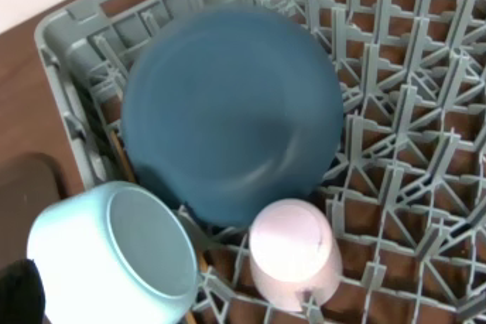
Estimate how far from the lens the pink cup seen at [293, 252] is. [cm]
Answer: 30.6
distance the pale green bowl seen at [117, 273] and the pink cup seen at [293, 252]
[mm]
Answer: 113
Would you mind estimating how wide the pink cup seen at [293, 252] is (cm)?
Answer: 6.1
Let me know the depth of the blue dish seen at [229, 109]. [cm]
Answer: 36.1
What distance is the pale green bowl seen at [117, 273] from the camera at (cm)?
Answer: 25.9
